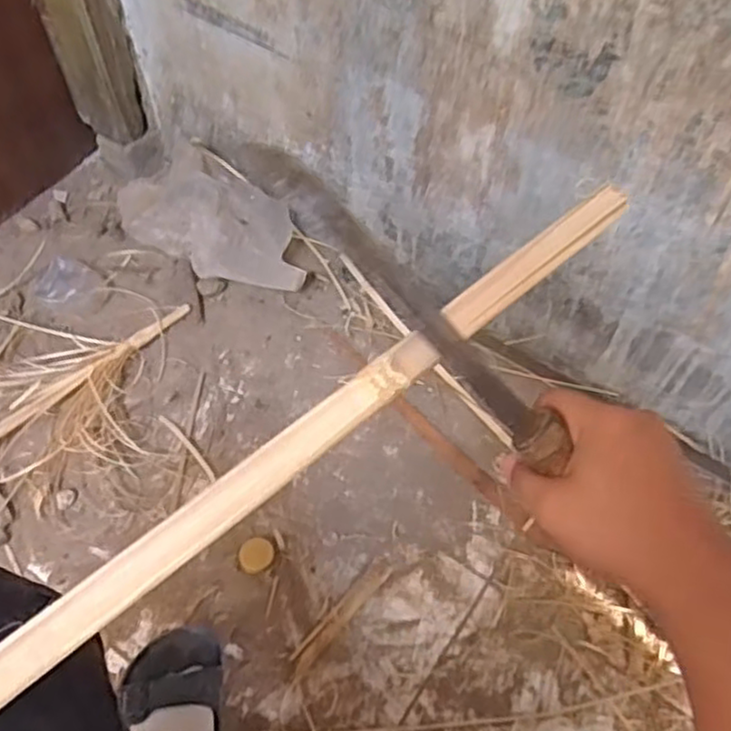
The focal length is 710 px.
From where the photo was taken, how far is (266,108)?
944mm

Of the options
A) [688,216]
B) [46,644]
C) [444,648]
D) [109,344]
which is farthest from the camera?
[109,344]

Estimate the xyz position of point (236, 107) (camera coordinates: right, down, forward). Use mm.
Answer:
(-179, -358, 981)

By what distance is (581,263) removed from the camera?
79.6 cm

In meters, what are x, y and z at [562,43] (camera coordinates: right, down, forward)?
(0.177, -0.289, 0.637)

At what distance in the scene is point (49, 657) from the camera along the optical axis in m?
0.329

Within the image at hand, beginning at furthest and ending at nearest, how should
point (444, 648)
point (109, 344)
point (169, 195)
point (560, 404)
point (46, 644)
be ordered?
point (169, 195)
point (109, 344)
point (444, 648)
point (560, 404)
point (46, 644)

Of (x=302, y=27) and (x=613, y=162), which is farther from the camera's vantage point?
(x=302, y=27)

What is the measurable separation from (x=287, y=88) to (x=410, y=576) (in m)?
0.611

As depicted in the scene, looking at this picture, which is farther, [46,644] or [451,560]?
[451,560]

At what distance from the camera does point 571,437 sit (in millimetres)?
387

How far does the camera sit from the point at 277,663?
0.750 m

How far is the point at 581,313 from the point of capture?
2.800ft

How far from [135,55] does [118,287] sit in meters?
0.336

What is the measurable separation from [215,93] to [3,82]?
30.0cm

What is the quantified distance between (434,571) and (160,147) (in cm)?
79.4

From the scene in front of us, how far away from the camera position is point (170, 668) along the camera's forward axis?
72.3 centimetres

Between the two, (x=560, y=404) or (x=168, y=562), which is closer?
(x=168, y=562)

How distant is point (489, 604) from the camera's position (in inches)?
30.98

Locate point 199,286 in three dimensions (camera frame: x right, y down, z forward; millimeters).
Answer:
(-238, -114, 1013)

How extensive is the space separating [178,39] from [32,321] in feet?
1.424

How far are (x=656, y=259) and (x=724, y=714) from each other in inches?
20.89

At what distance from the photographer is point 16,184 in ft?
3.559
